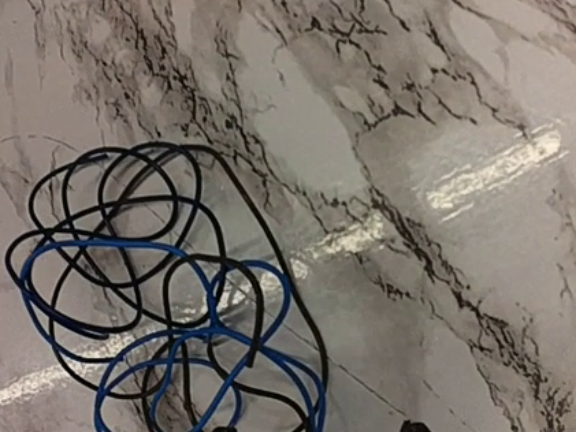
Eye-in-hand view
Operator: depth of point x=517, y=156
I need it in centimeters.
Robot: 13.3 cm.
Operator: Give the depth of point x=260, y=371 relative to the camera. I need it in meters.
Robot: Its depth is about 0.151 m.
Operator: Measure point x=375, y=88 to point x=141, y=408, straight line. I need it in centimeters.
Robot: About 14.1 cm, straight-line.
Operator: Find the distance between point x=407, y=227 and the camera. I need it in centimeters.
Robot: It's about 14.1 cm away.
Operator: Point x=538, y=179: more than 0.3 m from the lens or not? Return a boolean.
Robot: False
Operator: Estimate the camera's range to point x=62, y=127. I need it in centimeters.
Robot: That's 17.5 cm.
